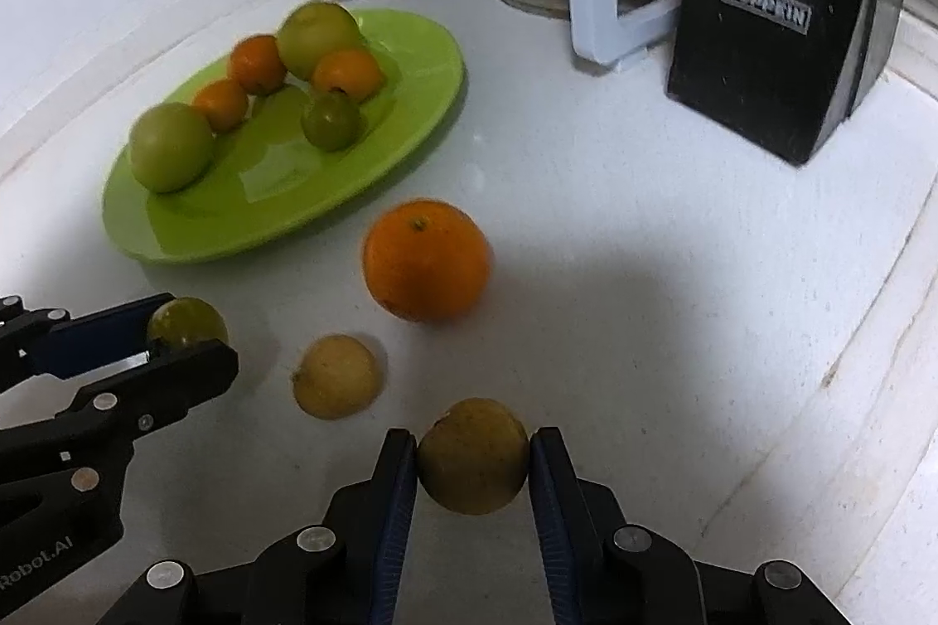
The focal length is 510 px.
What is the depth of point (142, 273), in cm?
22.0
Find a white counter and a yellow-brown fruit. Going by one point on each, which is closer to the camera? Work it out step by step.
White counter: at (756, 315), depth ≈ 16.0 cm
Yellow-brown fruit: at (472, 453), depth ≈ 11.1 cm
Comparison: 11.1 < 16.0
Closer: yellow-brown fruit
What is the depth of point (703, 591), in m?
0.068
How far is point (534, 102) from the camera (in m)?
0.244
